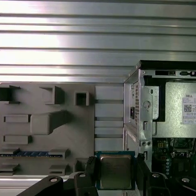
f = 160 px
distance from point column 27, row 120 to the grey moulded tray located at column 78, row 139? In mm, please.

120mm

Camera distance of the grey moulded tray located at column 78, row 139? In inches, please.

14.5in

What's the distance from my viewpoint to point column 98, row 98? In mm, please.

377mm

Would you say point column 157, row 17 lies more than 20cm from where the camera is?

yes

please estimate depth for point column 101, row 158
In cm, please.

15.1cm

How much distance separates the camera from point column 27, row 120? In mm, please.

363mm

